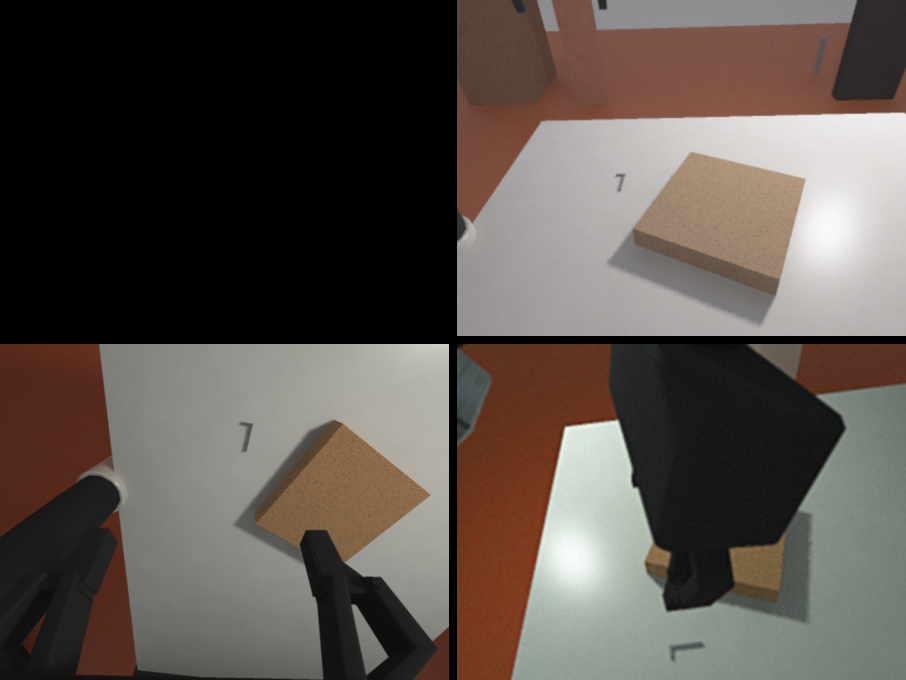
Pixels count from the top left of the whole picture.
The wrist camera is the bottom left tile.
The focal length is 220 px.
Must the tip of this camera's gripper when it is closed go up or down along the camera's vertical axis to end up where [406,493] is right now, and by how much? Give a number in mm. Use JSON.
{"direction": "up", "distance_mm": 44}

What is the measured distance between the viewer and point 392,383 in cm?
33.1

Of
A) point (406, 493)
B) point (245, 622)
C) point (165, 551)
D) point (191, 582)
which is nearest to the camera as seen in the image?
point (406, 493)

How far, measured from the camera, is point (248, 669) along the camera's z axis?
0.78 meters

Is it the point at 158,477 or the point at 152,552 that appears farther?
the point at 152,552

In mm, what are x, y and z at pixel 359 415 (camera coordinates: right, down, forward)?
(214, -154, 355)

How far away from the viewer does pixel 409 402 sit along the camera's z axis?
13.51 inches

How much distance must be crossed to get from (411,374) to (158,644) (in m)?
0.89

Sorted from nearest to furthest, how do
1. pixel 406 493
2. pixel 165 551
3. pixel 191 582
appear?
pixel 406 493, pixel 165 551, pixel 191 582

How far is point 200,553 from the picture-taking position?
1.690ft

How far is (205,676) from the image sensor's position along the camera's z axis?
2.680 ft

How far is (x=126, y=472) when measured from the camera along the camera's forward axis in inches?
16.51

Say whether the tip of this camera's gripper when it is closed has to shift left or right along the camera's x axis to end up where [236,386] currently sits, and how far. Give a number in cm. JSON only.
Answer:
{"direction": "right", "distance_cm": 2.7}

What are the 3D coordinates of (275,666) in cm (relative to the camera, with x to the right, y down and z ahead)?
(17.3, 52.8, 76.3)

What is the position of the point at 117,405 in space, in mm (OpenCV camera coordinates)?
(-172, -172, 360)

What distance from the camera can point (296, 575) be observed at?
0.54 metres

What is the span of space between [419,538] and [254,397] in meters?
0.45

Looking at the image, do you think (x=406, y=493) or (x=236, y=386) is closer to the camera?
(x=236, y=386)

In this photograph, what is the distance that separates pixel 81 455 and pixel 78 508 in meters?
1.22

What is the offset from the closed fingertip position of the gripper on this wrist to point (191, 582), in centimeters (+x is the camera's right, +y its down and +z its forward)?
(-7.6, 16.6, 45.2)

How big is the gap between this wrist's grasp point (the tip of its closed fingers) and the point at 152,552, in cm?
44.4

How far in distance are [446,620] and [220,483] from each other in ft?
2.39

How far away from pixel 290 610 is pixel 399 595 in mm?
272

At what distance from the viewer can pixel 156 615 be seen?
0.64m

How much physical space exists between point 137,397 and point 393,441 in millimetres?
425

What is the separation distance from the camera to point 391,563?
1.676 feet
